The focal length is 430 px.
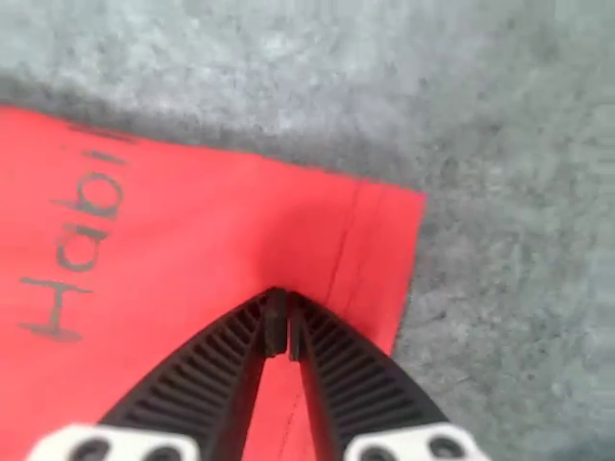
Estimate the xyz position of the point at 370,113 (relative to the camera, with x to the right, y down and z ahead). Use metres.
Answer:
(0.015, -0.034, 0.124)

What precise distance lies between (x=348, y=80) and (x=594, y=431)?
0.487ft

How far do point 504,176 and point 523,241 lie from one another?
22 mm

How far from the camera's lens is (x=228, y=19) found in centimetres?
11.7

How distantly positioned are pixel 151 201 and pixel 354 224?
0.193 ft

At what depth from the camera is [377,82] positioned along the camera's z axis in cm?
12.2

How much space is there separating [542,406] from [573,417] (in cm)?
1.3

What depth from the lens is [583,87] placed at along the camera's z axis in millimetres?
123

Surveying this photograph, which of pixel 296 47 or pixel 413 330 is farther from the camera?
pixel 413 330

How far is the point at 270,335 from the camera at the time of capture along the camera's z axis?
0.119 meters

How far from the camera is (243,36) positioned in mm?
119

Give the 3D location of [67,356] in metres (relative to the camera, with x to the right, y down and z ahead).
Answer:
(-0.077, 0.039, 0.134)

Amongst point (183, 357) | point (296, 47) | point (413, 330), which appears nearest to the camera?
point (183, 357)

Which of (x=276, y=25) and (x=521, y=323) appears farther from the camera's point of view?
(x=521, y=323)

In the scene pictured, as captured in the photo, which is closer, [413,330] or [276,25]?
[276,25]

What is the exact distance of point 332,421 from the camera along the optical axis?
84mm

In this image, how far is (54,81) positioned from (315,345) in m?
0.102

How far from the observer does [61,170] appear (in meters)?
0.123

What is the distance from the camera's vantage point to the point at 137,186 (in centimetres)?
12.3

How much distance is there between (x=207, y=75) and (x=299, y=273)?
0.205 ft

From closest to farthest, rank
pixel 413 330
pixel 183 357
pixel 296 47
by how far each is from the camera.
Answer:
pixel 183 357 → pixel 296 47 → pixel 413 330

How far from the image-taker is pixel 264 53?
0.393 feet

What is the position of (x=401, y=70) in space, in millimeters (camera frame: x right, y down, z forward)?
(23, -45, 121)
